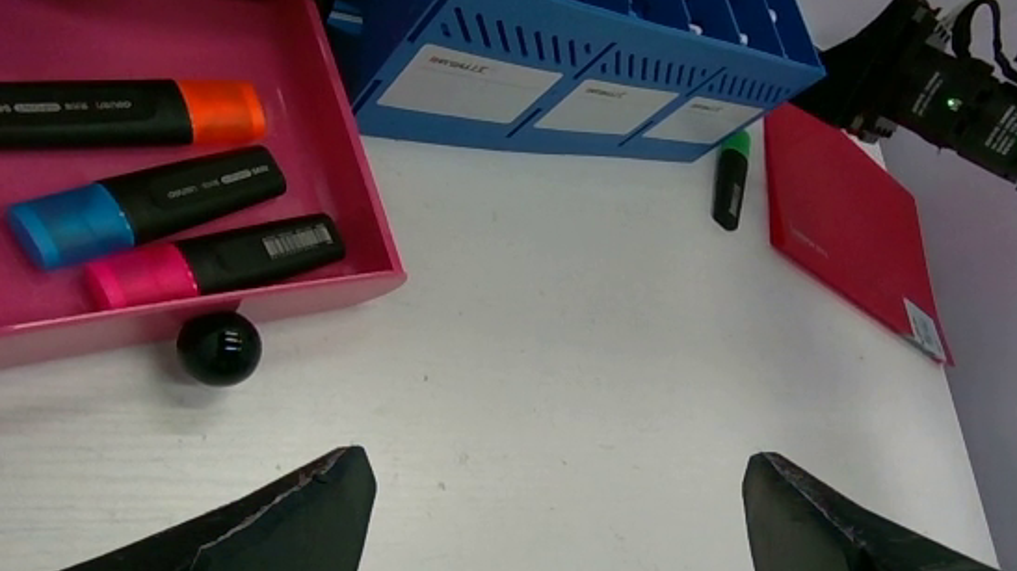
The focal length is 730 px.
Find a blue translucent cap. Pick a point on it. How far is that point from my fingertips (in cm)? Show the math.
Where the fingertips would meet: pixel (554, 467), depth ~ 14.9 cm
Blue translucent cap: pixel (71, 227), depth ~ 26.2 cm
Ahead = object depth - fingertip depth = 26.2 - 14.9 = 11.3 cm
Right of the fingertips ~ -18.0 cm
Down from the fingertips ~ -7.4 cm
Total distance = sqrt(ahead**2 + right**2 + down**2) = sqrt(11.3**2 + (-18.0)**2 + (-7.4)**2) = 22.5 cm
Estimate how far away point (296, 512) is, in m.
0.114
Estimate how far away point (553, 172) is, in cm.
48.2
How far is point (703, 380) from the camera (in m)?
0.524
